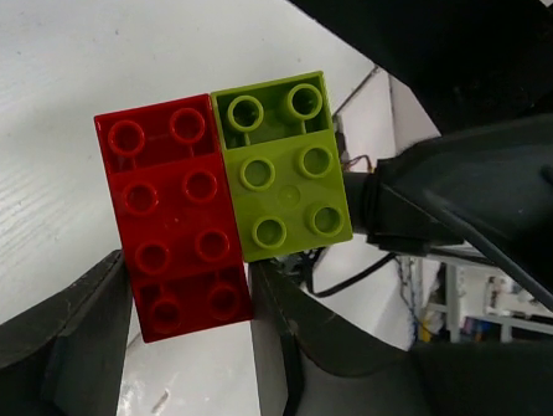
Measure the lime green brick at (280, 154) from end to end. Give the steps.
Physical size ≈ 4.7 cm
Endpoints: (266, 83), (300, 250)
Size in pixels = √((300 - 266)² + (250 - 83)²) = 170 px
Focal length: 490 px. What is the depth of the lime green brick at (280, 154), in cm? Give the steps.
Distance = focal length × physical size / size in pixels = 490 × 4.7 / 170 = 13.5 cm
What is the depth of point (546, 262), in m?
0.137
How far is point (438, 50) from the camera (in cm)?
18.0
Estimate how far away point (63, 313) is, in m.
0.094
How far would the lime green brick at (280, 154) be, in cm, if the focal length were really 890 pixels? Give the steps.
Distance = focal length × physical size / size in pixels = 890 × 4.7 / 170 = 24.6 cm
